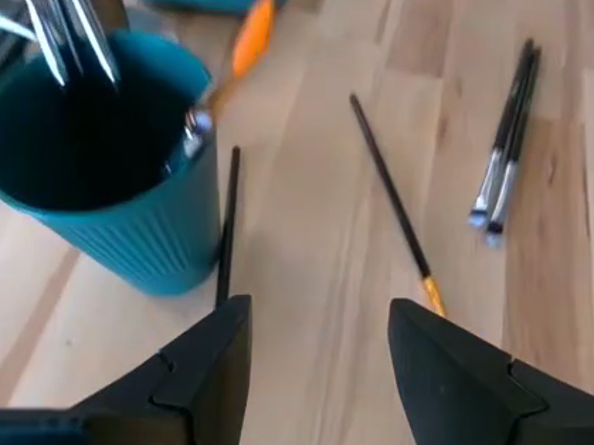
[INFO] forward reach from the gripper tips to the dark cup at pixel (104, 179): 10.3 cm
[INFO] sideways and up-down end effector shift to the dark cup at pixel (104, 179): left by 8.9 cm / up by 1.4 cm
